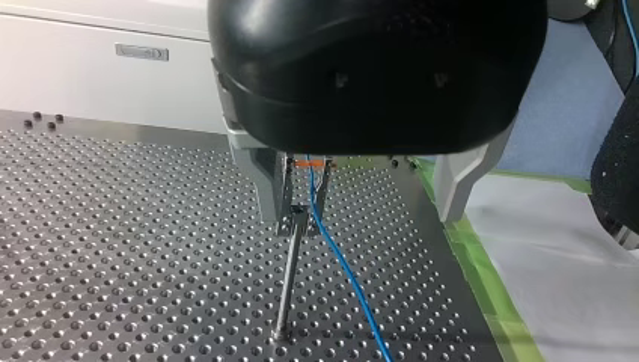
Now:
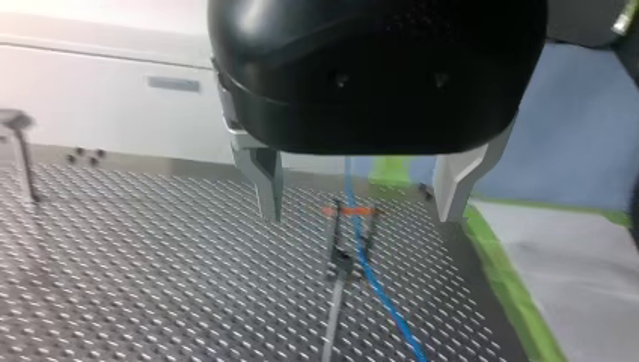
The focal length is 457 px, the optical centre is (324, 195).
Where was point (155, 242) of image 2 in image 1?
[113, 205]
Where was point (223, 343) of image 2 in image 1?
[179, 301]
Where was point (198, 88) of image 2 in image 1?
[168, 56]
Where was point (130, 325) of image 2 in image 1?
[83, 285]
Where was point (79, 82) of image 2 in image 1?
[41, 50]
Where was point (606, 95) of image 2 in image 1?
[575, 66]
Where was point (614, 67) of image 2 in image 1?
[584, 37]
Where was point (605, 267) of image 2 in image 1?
[564, 230]
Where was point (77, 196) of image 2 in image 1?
[32, 160]
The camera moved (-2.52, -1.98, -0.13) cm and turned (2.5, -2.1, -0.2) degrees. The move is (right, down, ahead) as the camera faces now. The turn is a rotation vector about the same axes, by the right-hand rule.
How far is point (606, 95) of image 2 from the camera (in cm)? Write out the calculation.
In image 1: (575, 66)
Lens distortion: small
Corrected for the turn = (575, 66) rotated by (-2.5, 2.1, 0.2) degrees = (595, 86)
Parallax in x = 595 − 606 = -11 px
Pixels from centre = 595 − 324 = 271 px
Depth = (focal length × move right − pixels from centre × move ahead) / parallax = (457 × (-2.52) − 271 × (-0.13)) / (-11) = (-1151.64 − (-35.23)) / (-11) = -1116.41 / (-11) = 101.5 cm
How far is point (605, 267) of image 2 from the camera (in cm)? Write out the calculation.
In image 1: (564, 230)
Lens distortion: small
Corrected for the turn = (564, 230) rotated by (-2.5, 2.1, 0.2) degrees = (587, 252)
Parallax in x = 587 − 605 = -18 px
Pixels from centre = 587 − 324 = 263 px
Depth = (focal length × move right − pixels from centre × move ahead) / parallax = (457 × (-2.52) − 263 × (-0.13)) / (-18) = (-1151.64 − (-34.19)) / (-18) = -1117.45 / (-18) = 62.1 cm
